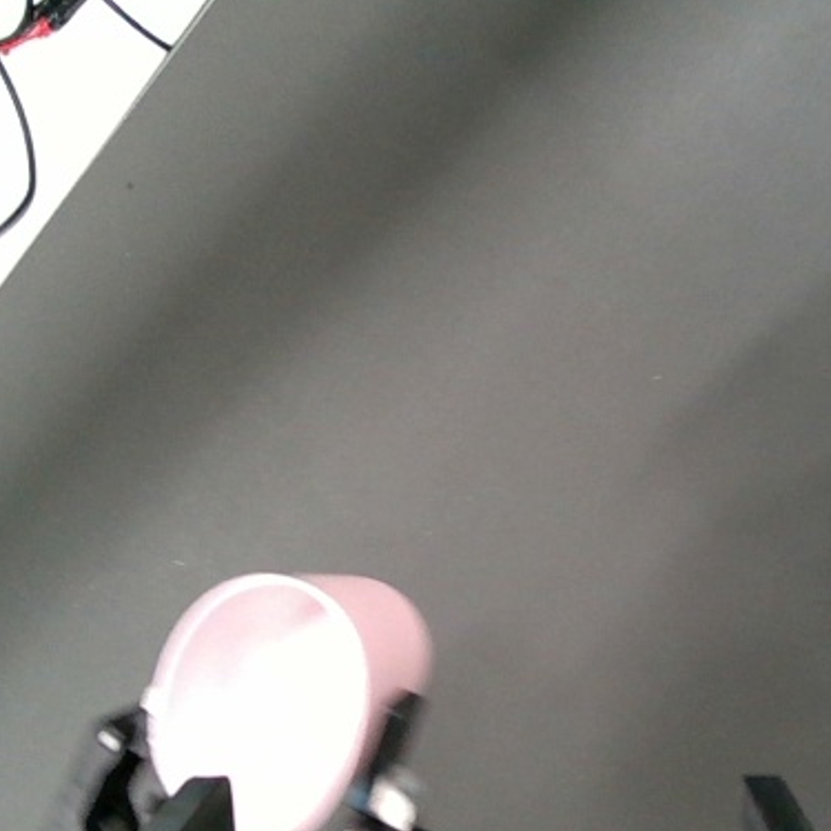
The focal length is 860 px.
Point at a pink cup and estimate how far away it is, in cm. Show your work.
Position in the image: (282, 672)
Opposite edges: (180, 618), (369, 754)
Span in the image = √((369 − 180)² + (754 − 618)²) = 233 px
True span ≈ 9.4 cm
Distance from the camera = focal length × true span / span in the image = 860 × 9.4 / 233 = 34.7 cm
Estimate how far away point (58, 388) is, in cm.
66.6
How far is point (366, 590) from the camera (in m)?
0.382
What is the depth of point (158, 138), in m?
0.617
